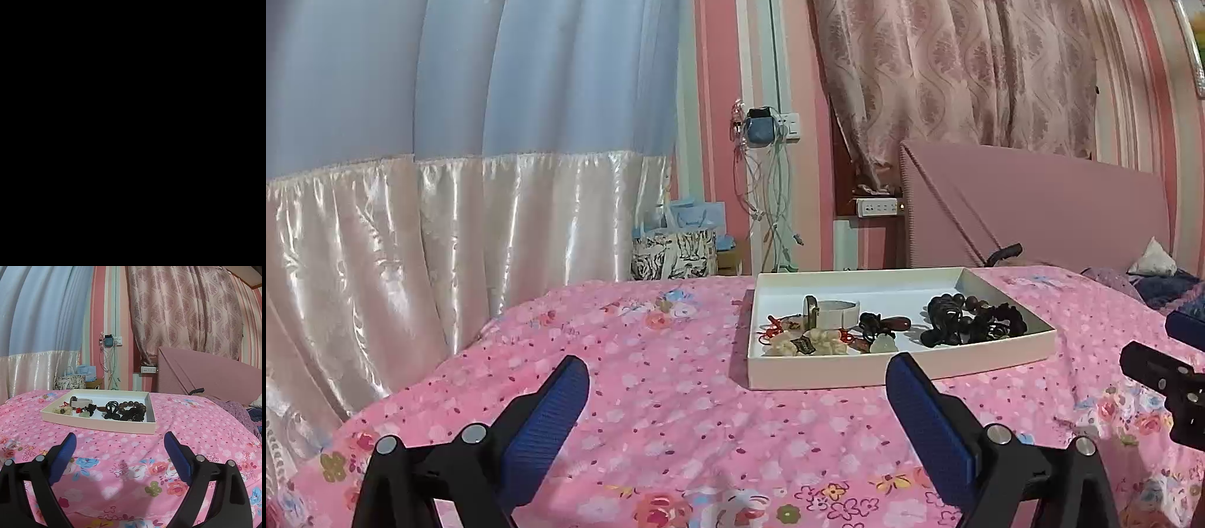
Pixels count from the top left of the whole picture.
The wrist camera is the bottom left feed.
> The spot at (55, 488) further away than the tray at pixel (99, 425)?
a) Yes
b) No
b
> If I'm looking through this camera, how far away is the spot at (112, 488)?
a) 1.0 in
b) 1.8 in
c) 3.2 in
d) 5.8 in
d
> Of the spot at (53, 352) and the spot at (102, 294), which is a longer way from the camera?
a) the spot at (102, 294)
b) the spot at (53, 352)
a
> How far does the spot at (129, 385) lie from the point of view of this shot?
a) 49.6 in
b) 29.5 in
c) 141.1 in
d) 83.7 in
a
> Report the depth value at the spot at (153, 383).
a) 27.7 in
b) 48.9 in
b
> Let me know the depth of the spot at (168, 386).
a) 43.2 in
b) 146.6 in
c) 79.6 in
a
